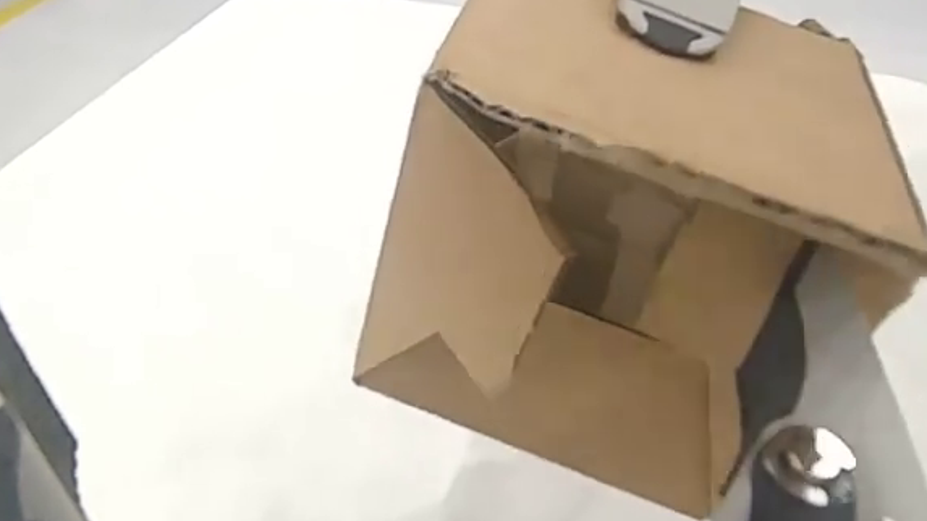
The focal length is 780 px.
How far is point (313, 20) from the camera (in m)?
0.672
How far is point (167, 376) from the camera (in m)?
0.352
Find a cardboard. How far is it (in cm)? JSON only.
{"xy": [524, 237], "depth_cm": 11.7}
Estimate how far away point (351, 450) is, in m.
0.321
